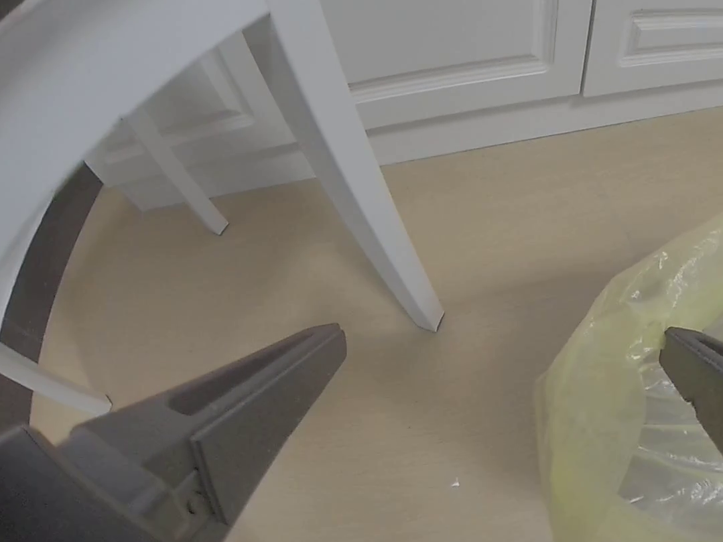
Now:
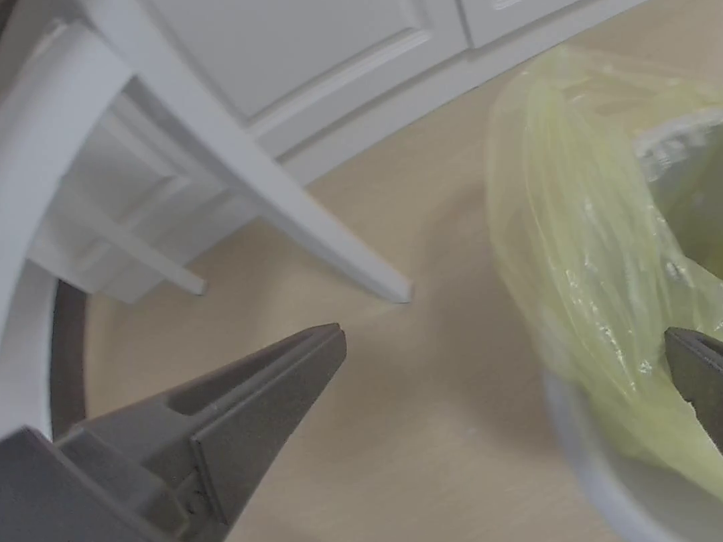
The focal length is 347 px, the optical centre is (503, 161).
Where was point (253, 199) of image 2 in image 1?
[338, 197]
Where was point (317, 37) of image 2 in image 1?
[438, 31]
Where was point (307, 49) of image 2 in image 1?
[424, 40]
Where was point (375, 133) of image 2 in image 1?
[454, 143]
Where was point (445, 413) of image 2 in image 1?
[434, 457]
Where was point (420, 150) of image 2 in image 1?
[493, 177]
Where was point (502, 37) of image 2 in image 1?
[611, 94]
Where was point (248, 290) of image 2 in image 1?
[269, 250]
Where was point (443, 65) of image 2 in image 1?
[546, 102]
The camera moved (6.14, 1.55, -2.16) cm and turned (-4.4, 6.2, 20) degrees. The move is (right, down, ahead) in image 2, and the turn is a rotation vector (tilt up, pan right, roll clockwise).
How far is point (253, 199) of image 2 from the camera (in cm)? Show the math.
Match in image 1: (338, 197)
Lens distortion: too large to triangulate
Depth by eye ≈ 19.5 cm
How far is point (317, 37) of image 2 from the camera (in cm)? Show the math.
Match in image 1: (438, 31)
Lens distortion: too large to triangulate
Depth by eye ≈ 37.8 cm
